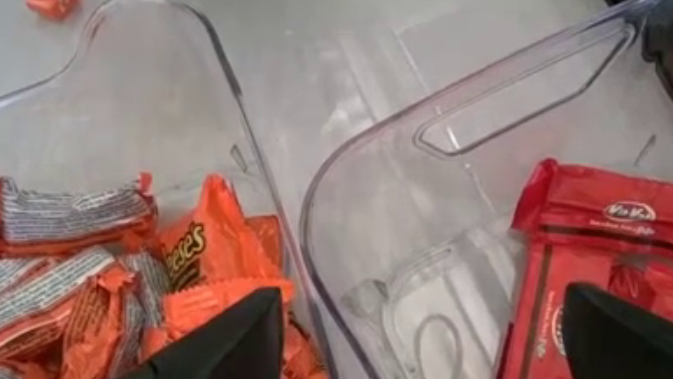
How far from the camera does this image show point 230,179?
0.28 m

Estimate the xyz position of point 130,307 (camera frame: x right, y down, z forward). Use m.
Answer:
(-0.081, 0.047, 0.228)

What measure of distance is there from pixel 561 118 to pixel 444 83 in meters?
0.06

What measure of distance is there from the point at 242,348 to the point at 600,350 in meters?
0.06

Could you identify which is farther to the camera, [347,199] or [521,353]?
[347,199]

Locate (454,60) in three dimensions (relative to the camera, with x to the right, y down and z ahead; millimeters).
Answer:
(61, -66, 292)

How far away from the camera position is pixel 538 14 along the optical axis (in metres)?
0.29

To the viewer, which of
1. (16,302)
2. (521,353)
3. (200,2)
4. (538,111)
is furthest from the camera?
(200,2)

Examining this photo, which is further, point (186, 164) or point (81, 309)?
point (186, 164)

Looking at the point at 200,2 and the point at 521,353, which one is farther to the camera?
the point at 200,2

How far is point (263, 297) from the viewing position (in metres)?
0.10

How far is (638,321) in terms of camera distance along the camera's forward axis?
0.08 m

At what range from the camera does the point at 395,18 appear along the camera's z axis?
1.011 feet

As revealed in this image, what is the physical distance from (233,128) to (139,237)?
7.4 cm

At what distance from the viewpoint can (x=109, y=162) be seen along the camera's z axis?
30.0cm

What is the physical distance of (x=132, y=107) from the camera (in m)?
0.31

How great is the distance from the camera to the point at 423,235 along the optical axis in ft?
0.84

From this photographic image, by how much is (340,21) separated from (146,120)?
0.379 feet

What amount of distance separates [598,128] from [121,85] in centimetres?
24.8

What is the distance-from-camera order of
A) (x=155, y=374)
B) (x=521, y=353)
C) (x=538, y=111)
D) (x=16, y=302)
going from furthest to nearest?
1. (x=538, y=111)
2. (x=16, y=302)
3. (x=521, y=353)
4. (x=155, y=374)

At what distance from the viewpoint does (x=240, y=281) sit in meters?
0.21

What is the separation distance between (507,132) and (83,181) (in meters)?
0.21

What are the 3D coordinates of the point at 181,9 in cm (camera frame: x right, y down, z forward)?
(-8.7, -10.1, 33.4)
